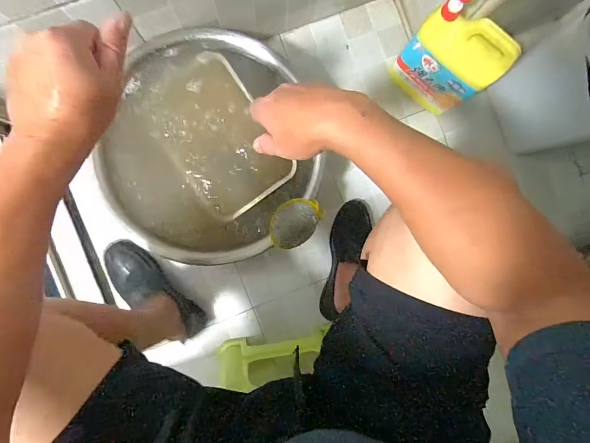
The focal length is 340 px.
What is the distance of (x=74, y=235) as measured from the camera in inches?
30.43

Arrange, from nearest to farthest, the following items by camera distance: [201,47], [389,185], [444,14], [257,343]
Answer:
[389,185] → [444,14] → [201,47] → [257,343]

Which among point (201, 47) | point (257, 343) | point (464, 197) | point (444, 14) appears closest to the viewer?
point (464, 197)

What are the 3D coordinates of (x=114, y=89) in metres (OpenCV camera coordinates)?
(-0.162, -0.119, 0.303)

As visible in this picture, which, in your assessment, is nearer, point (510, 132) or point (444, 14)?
point (444, 14)

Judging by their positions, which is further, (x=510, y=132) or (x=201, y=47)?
(x=510, y=132)

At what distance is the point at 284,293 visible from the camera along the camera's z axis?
80.6 centimetres

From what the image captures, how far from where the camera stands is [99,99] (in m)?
0.295

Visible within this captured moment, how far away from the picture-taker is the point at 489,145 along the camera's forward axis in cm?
88.3

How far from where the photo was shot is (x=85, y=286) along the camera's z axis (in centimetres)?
78.2

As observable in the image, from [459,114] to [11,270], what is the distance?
0.991 meters

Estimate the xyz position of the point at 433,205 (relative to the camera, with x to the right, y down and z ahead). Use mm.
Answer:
(115, -13, 278)

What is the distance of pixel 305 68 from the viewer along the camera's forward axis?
2.741 feet

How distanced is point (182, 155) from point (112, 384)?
1.412 ft

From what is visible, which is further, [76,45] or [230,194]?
[230,194]

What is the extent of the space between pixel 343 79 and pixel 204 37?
1.147ft

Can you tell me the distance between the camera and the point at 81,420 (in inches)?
14.40

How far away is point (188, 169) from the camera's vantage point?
0.681m

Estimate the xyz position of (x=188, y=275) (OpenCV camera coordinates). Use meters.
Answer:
(-0.252, 0.128, 0.800)

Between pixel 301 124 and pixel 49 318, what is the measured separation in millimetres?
384

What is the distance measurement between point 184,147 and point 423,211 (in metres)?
0.536

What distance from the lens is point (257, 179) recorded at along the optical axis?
686 mm

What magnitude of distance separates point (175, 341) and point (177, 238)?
22.0cm
